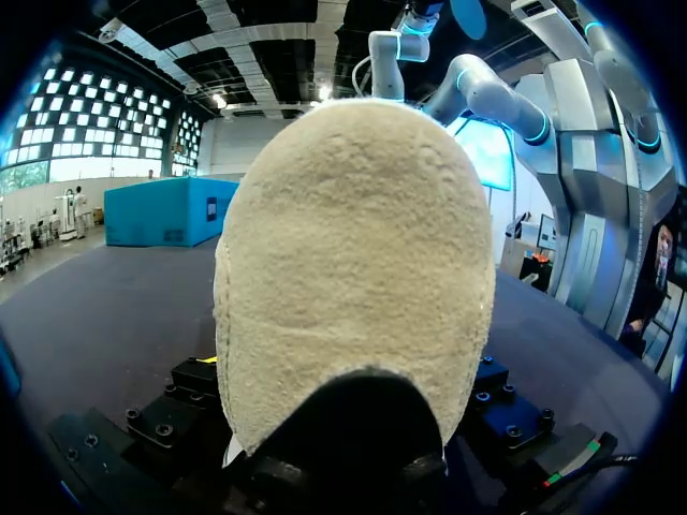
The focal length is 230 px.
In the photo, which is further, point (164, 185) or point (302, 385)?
point (164, 185)

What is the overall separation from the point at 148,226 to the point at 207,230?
0.144 meters

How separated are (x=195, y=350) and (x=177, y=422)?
0.358 feet

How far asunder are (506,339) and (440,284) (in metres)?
0.195

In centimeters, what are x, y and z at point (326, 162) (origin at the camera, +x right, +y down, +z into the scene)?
(-0.3, -2.0, 4.3)

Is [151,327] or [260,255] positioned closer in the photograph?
[260,255]

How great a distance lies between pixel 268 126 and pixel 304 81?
1.992 m

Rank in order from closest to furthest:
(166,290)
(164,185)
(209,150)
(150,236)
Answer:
(166,290), (164,185), (150,236), (209,150)

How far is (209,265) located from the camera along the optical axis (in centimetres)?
29.4

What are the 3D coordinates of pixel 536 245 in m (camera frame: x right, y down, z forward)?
(2.449, -0.224, 2.070)

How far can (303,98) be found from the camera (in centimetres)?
526.1

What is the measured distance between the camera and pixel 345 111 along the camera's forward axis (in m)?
0.042

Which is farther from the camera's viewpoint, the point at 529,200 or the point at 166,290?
the point at 529,200

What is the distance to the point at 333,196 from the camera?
4.3 cm

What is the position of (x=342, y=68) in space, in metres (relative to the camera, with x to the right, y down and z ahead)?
(0.040, -5.056, 4.278)

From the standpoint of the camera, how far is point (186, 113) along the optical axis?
4130mm

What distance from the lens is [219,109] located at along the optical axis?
500.3cm

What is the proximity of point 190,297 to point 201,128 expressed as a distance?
7.798 meters

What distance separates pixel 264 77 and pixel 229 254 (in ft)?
19.100

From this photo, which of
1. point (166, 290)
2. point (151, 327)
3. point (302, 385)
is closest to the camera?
point (302, 385)

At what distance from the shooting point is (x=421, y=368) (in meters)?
0.042

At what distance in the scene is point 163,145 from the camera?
400.5 cm

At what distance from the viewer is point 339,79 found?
185.84 inches
